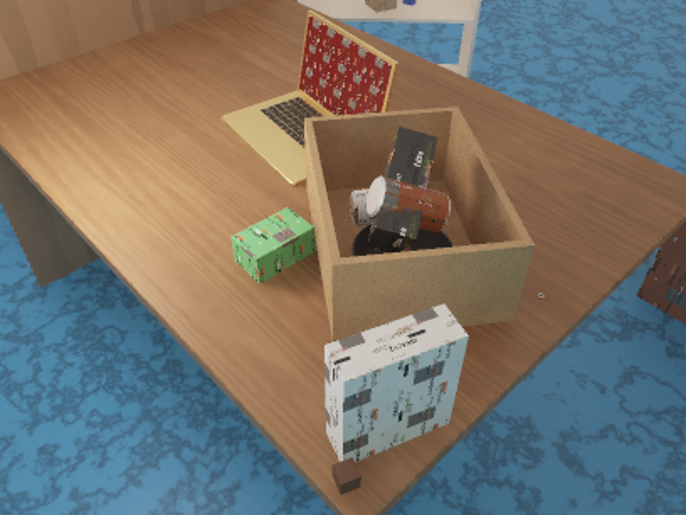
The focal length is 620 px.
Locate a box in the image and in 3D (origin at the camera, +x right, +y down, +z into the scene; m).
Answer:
[392, 382], at (0.059, 0.150, 0.745)

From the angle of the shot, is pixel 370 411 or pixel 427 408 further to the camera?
pixel 427 408

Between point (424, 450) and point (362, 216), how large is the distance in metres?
0.393

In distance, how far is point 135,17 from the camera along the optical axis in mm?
1769

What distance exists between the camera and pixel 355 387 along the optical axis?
71.7 centimetres

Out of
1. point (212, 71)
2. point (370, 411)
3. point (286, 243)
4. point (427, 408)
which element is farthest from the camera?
point (212, 71)

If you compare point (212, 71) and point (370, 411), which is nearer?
point (370, 411)

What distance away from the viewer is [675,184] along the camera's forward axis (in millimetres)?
1294

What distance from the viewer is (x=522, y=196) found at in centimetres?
126.2

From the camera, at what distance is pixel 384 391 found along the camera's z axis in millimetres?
749

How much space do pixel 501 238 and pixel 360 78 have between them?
1.785ft

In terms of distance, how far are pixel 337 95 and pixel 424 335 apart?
0.830 meters

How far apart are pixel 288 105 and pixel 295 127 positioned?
0.328 feet

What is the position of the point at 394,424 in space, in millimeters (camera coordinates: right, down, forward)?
(67, 219, 817)

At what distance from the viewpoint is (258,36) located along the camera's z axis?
180.6 centimetres

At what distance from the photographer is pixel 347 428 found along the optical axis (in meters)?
0.770

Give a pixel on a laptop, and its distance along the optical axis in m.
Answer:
(320, 91), 1.470 m

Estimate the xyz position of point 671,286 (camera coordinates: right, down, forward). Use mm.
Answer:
(1012, 89, 1905)

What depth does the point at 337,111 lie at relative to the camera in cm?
143.6
